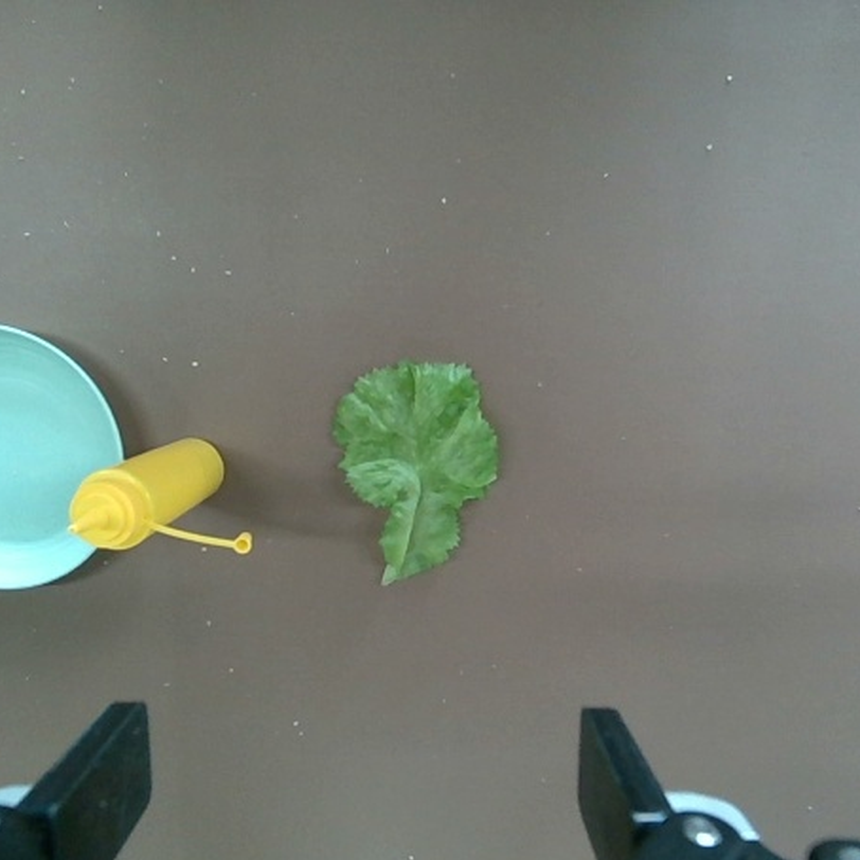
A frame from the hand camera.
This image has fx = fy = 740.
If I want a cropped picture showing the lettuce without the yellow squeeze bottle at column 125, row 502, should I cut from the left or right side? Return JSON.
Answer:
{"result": "left"}
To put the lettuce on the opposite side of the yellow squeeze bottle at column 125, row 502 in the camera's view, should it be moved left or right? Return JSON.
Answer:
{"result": "left"}
